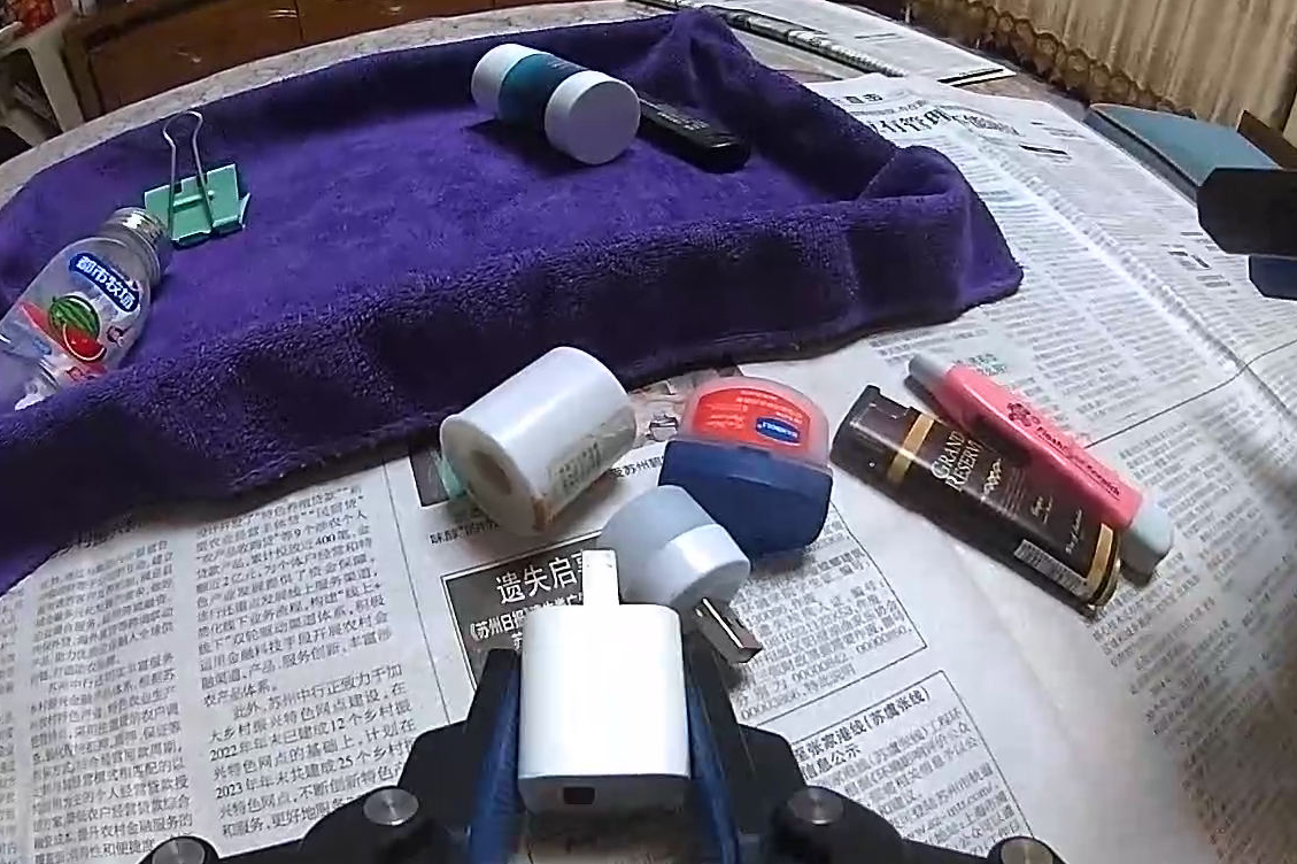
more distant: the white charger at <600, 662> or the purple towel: purple towel
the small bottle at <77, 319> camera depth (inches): 6.3
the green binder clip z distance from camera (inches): 8.9
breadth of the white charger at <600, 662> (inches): 1.0
